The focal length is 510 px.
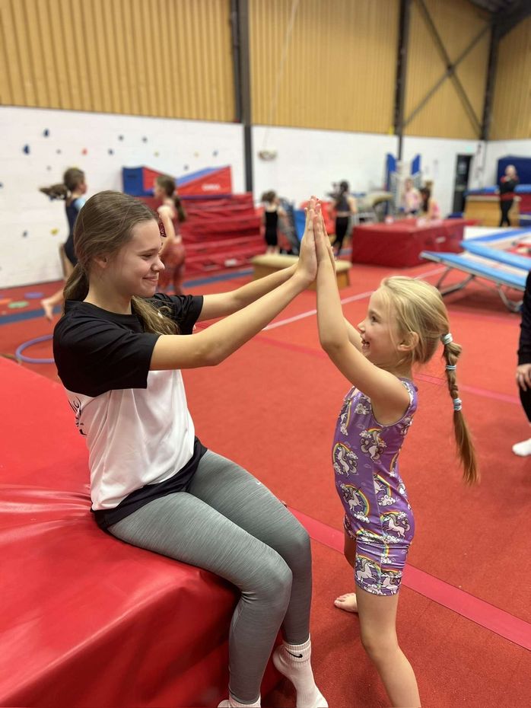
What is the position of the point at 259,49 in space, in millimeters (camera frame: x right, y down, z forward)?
(-110, -5881, 9922)

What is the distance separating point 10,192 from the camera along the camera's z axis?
7234 mm

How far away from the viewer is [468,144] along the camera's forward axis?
1719cm

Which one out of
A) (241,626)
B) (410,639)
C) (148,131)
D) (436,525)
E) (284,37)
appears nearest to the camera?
(241,626)

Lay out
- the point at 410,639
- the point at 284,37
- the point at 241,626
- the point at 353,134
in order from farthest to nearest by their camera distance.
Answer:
the point at 353,134 → the point at 284,37 → the point at 410,639 → the point at 241,626

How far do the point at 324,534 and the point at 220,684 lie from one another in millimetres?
955

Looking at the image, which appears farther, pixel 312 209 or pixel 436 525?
pixel 436 525

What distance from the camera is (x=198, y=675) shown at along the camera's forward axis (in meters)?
1.37

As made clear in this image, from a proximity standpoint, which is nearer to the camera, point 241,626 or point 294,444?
point 241,626

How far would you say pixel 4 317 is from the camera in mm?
6008

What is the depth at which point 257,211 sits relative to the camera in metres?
9.72

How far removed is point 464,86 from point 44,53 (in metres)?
13.7

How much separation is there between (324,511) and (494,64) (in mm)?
19471

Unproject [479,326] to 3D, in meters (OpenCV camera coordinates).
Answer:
(2.27, -0.29, 5.45)

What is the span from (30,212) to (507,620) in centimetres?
773

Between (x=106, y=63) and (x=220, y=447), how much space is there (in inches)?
287

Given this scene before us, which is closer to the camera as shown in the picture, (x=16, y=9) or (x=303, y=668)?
(x=303, y=668)

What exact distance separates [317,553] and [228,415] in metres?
1.43

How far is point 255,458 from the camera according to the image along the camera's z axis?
291cm

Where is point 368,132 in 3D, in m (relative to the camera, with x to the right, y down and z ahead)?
(2.65, -5.69, 13.23)

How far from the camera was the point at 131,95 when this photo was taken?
326 inches

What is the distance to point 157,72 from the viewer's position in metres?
8.53

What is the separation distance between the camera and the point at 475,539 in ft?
7.37
